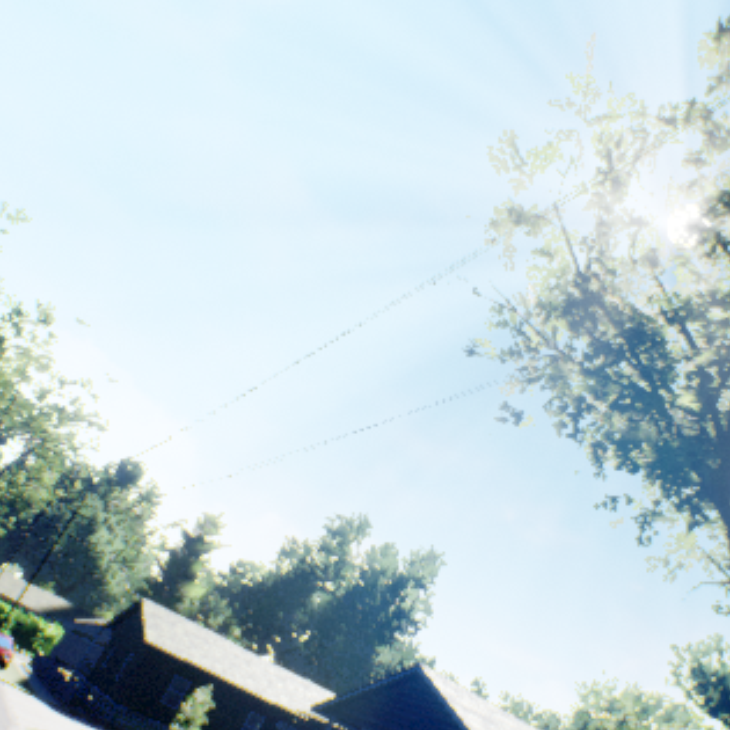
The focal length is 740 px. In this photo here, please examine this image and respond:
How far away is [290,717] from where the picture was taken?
43112mm

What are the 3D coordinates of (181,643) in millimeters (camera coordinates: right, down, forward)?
(-10231, 15980, 41995)

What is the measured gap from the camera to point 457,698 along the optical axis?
20612 millimetres

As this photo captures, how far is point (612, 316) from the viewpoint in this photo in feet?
59.6

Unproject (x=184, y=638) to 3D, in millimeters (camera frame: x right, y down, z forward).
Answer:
(-10330, 16077, 42970)

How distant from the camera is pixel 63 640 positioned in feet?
251

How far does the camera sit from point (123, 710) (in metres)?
39.3

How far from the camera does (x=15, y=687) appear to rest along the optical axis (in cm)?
3559

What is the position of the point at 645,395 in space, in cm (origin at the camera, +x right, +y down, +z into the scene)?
(588, 66, 1498)

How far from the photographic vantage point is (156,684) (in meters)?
40.3

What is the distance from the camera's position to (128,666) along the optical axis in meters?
41.5

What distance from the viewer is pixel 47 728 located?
27.2 m
